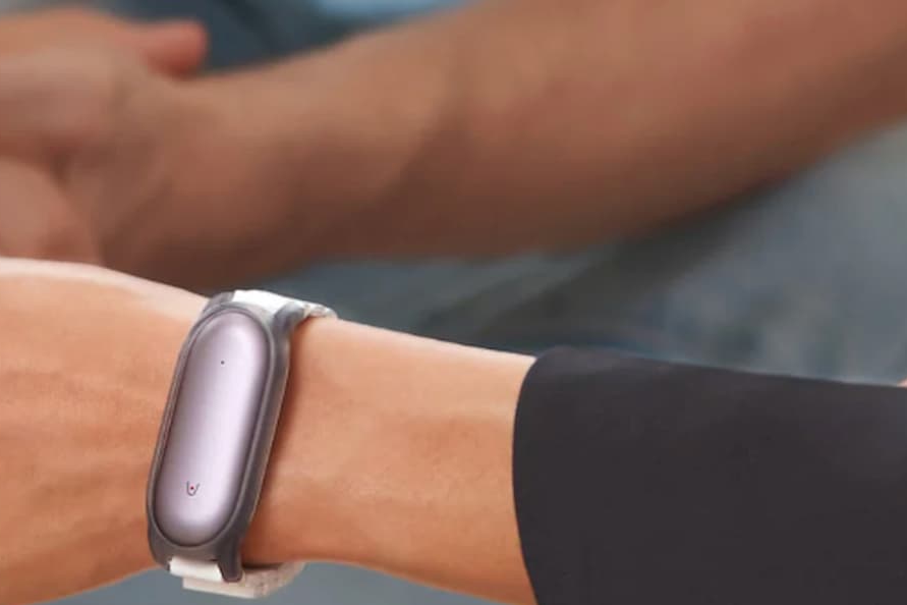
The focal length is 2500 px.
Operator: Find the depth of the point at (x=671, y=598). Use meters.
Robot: 0.472 m
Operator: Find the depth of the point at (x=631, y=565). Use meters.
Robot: 0.474 m
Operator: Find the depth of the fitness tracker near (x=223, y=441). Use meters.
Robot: 0.485 m
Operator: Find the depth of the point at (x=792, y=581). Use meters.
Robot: 0.468 m
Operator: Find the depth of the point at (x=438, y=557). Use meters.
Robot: 0.493 m
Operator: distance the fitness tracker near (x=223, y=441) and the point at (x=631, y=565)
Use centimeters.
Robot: 8.2 cm
